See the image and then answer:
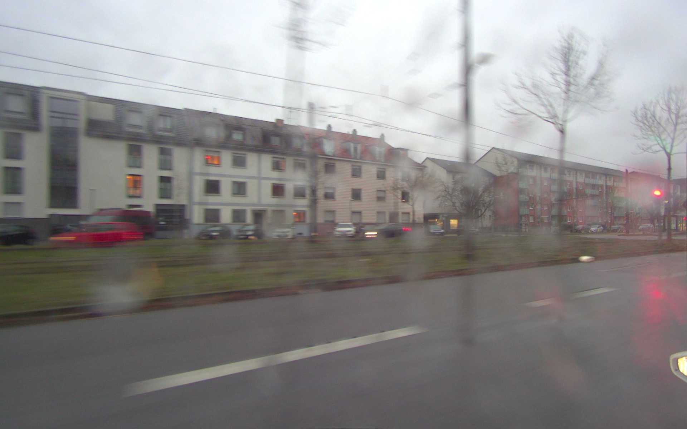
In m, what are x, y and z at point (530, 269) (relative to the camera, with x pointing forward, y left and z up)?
(10.57, -5.53, -1.51)

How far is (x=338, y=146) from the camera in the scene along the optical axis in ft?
158

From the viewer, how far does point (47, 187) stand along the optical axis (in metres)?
30.7

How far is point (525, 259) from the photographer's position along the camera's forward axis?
38.1ft

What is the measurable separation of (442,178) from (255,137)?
41096 mm

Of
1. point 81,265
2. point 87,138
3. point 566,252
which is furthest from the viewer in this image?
point 87,138

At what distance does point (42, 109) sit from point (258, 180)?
1973 cm

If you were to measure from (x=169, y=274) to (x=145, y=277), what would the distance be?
1.66 ft

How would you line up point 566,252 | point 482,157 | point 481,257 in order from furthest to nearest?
point 482,157, point 566,252, point 481,257

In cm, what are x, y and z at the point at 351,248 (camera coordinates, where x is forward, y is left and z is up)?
(1504, -22, -129)

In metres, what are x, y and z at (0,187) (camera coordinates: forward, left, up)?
(28.96, 28.44, 2.32)

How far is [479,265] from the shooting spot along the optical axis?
10.2 m

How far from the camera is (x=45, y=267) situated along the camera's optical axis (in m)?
9.05

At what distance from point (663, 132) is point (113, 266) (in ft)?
99.5

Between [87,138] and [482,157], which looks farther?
[482,157]

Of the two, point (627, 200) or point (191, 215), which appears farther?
point (627, 200)

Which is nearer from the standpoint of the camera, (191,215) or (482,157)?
(191,215)

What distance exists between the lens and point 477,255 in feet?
37.7

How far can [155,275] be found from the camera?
294 inches

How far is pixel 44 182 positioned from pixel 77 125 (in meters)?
5.57

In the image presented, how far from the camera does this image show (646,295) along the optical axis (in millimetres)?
6891

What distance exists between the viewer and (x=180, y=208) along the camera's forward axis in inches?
1438

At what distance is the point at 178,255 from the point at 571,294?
36.5 ft
